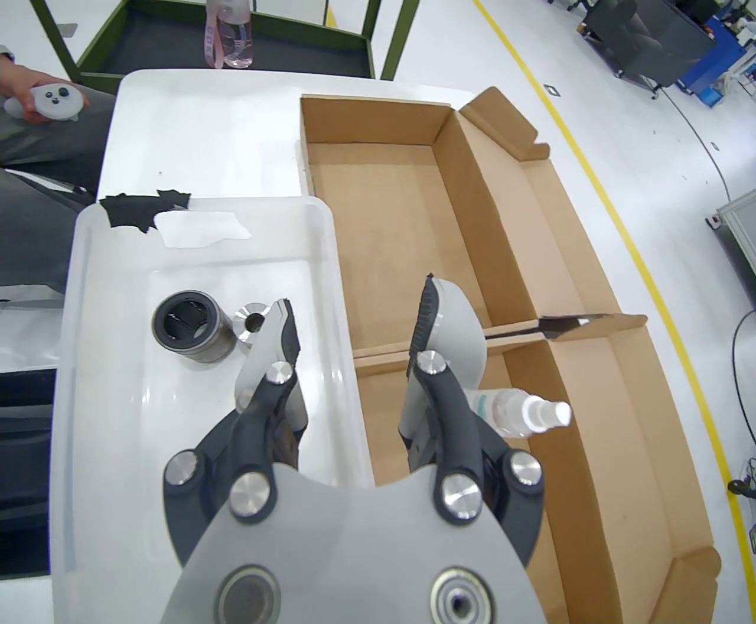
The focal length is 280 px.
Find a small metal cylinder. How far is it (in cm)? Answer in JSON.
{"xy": [190, 324], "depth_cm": 26.8}
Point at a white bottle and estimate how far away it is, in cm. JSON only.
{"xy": [515, 412], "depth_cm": 21.0}
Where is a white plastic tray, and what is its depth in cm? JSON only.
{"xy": [132, 402], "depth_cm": 25.4}
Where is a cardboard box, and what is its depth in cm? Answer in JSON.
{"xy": [458, 195], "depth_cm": 39.9}
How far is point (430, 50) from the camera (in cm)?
166.2
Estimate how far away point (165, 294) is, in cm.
29.3
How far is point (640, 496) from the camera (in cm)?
29.8
